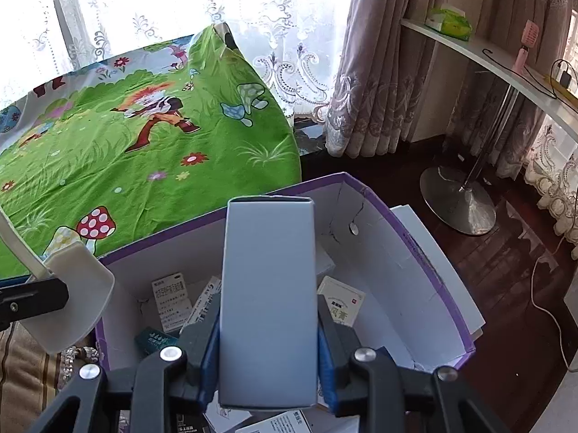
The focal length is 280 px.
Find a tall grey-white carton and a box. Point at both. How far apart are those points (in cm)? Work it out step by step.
Tall grey-white carton: at (268, 300), depth ≈ 9.8 cm
Box: at (439, 282), depth ≈ 22.3 cm
Offset across the image ≈ 16.0 cm
Depth offset = 22.3 - 9.8 = 12.5 cm
Straight-line distance = √(offset across the image² + depth offset²) = √(16.0² + 12.5²) = 20.3 cm
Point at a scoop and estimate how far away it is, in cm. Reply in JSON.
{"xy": [74, 300], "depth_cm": 13.1}
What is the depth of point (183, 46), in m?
0.60
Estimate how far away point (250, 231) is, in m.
0.11
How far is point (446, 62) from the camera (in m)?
0.88
